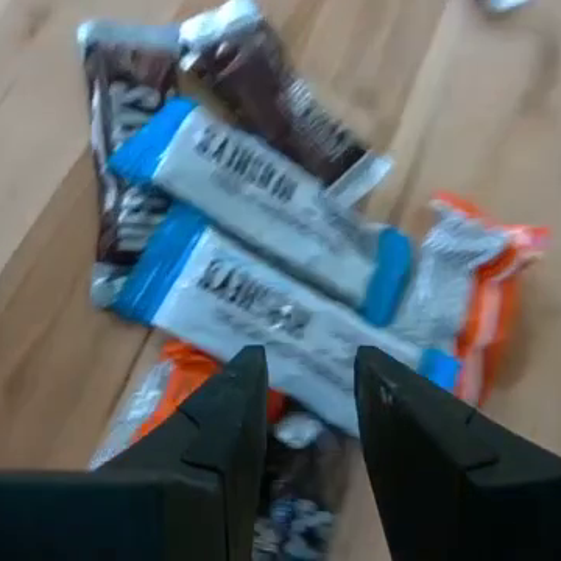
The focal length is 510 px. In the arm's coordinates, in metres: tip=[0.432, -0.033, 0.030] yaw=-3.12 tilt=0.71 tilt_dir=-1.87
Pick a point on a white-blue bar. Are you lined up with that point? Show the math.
White-blue bar: pixel (290, 324)
Where the gripper would land if lowered vertically: (285, 385)
Error right in the image ≈ 0.001 m
Error up in the image ≈ 0.016 m
Image right, in the arm's axes = (cos(yaw), sin(yaw)) = (cos(-3.12), sin(-3.12)) = (-1.000, -0.022)
Image up, in the arm's axes = (-sin(yaw), cos(yaw)) = (0.022, -1.000)
Move = error right * image right + error up * image up = 0.001 * (-1.000, -0.022) + 0.016 * (0.022, -1.000) = (-0.001, -0.016) m
Target = tip + move = (0.432, -0.033) + (-0.001, -0.016) = (0.431, -0.049) m
Distance to move = sqrt((-0.001)^2 + (-0.016)^2) = 0.016 m
Lined up (within 0.02 m)? 0.016 < 0.02, so yes
